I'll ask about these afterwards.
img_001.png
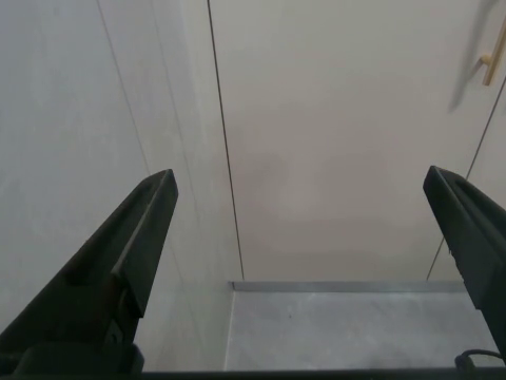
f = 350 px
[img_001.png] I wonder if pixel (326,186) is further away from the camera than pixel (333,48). Yes
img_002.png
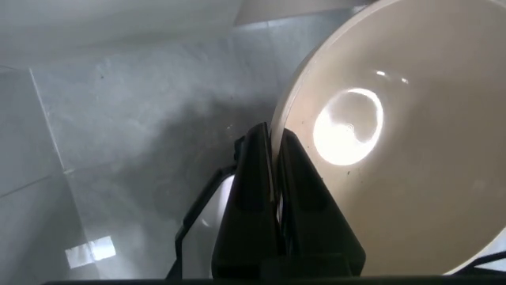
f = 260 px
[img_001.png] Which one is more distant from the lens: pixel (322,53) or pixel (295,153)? Pixel (295,153), by depth.
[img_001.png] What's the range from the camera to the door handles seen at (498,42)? About 15.7 inches from the camera.
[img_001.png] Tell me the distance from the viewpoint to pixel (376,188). Roughly 22.3 inches.
